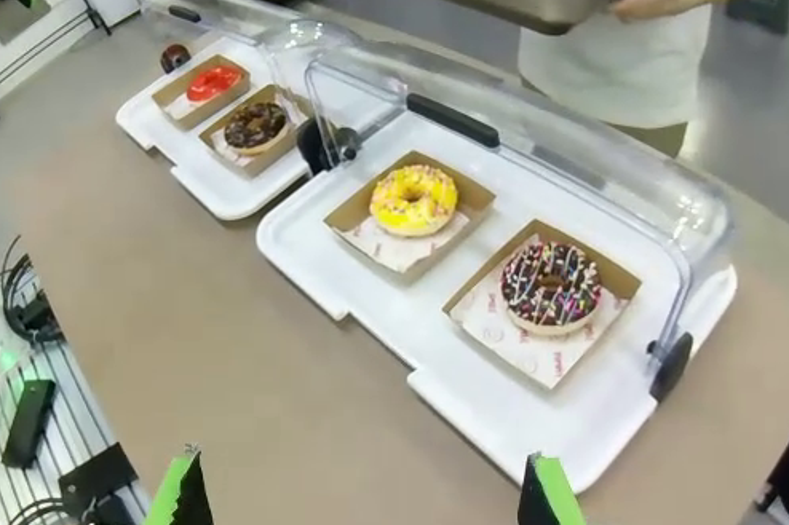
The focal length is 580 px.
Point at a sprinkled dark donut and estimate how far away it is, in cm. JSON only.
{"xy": [257, 122], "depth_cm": 77.9}
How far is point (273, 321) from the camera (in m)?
0.61
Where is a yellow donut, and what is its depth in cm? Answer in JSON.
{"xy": [414, 201], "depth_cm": 60.6}
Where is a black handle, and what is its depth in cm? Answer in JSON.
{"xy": [443, 114], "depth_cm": 42.1}
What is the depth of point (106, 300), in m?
0.71
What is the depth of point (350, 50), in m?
0.54
